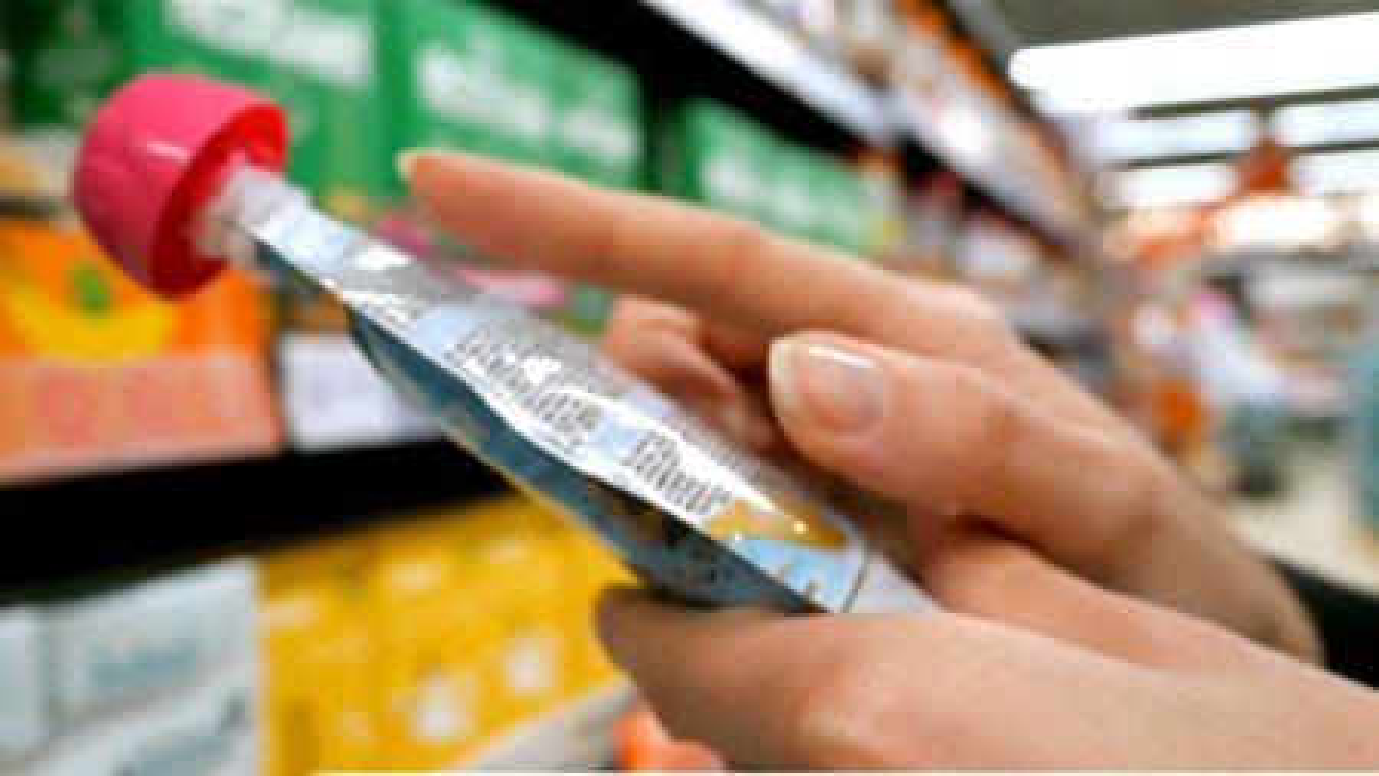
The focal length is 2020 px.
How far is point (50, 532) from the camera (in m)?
0.431
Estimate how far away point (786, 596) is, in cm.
29.9
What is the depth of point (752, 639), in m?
0.300
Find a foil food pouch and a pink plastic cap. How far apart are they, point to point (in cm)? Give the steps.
Foil food pouch: at (507, 381), depth ≈ 29.3 cm
Pink plastic cap: at (170, 170), depth ≈ 30.8 cm
Gap across the image ≈ 6.2 cm
Depth gap = 30.8 − 29.3 = 1.5 cm
Total distance = √(gap across the image² + depth gap²) = √(6.2² + 1.5²) = 6.4 cm
